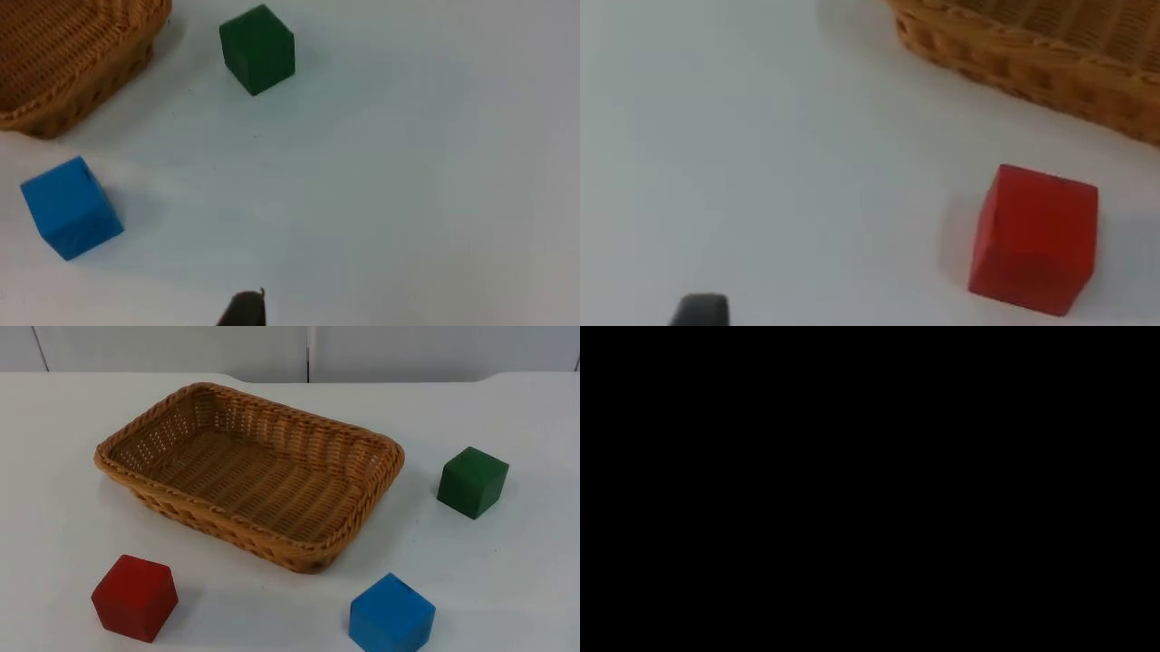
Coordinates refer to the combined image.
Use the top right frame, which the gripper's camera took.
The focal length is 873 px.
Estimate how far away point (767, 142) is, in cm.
50.4
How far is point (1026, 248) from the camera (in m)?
0.407
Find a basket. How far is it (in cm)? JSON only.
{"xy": [1034, 47], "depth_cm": 46.5}
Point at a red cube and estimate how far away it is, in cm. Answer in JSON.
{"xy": [1032, 236], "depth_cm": 41.1}
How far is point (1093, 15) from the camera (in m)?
0.558
